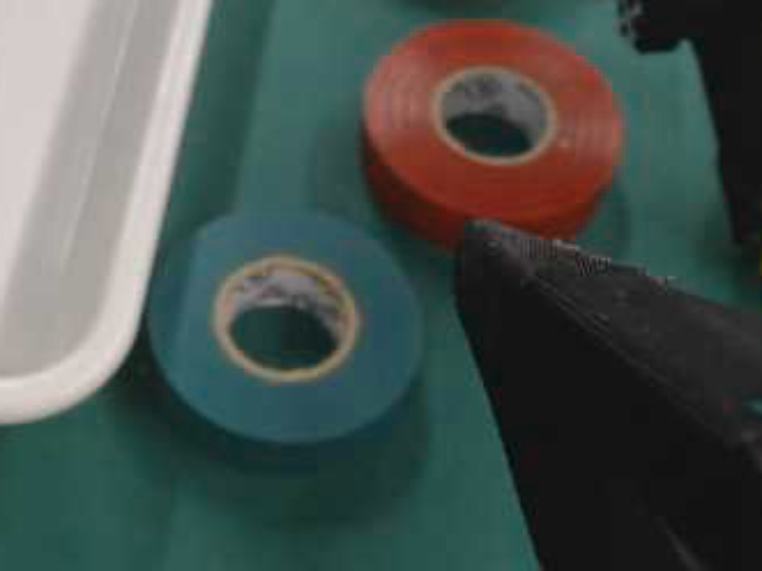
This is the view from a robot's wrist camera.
Prompt: How far away does the orange-red roll seen at (496,70) sit from the point where this was shot?
Response: Around 425 mm.

Prompt: With the gripper opened to 30 mm, will the teal roll seen at (307,261) fit between the fingers? True or false?
Response: False

